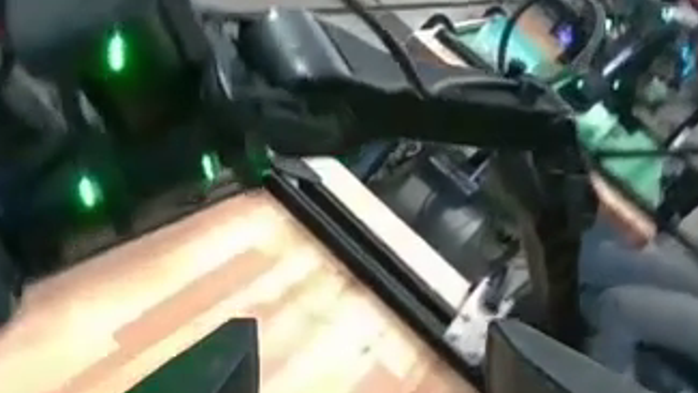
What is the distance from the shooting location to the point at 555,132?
465 mm

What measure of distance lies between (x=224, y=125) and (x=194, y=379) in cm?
26.1

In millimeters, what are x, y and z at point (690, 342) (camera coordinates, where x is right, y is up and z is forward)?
(940, -404, 1935)

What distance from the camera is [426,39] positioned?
5.882ft

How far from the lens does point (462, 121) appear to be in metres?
0.42

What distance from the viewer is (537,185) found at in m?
0.49

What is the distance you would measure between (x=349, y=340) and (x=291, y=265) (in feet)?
0.35

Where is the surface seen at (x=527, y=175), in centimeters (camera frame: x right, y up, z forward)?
(12.7, 1.5, 50.5)

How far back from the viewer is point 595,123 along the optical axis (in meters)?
2.12

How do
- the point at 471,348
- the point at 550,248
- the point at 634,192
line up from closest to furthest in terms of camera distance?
the point at 550,248 → the point at 471,348 → the point at 634,192

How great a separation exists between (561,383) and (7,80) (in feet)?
1.02

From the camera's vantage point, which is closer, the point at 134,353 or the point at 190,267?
the point at 134,353

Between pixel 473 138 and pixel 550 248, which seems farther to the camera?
pixel 550 248

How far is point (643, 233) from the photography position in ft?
5.44

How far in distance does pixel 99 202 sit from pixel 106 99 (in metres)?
0.06

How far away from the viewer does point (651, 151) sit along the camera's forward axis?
222.2cm

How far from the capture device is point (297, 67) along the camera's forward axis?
0.34 m

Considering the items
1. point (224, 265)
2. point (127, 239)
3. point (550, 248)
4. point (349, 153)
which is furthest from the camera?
point (224, 265)

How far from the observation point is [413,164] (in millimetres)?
2887

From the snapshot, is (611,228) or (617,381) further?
(611,228)

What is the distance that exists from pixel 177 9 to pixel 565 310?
477mm

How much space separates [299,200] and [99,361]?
0.36m

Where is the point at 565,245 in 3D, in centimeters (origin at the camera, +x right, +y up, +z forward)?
(16.5, -3.8, 53.7)
